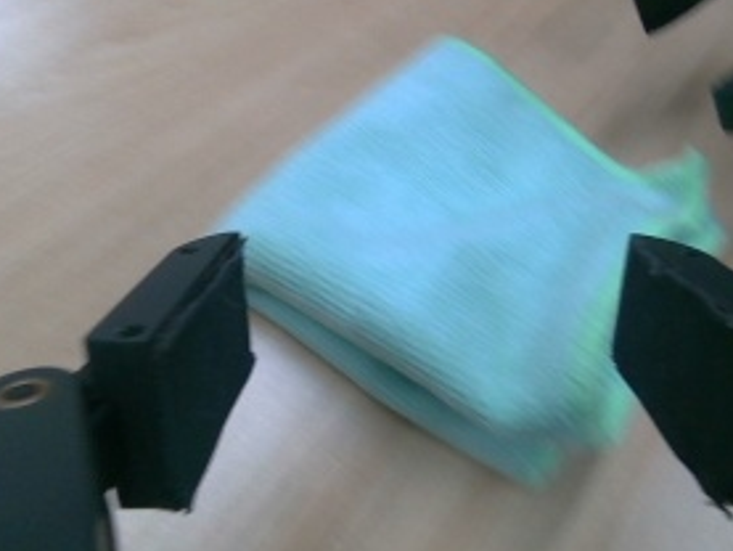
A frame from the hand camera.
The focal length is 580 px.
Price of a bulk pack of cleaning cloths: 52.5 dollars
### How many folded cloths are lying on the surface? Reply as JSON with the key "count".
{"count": 1}

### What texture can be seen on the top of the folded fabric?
It has fine, ribbed lines running across it.

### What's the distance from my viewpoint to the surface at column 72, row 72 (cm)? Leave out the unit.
22

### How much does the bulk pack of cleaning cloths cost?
The bulk pack of cleaning cloths costs 52.5 dollars.

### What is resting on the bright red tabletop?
The tabletop is light brown, not red; a blue-green cloth rests on it.

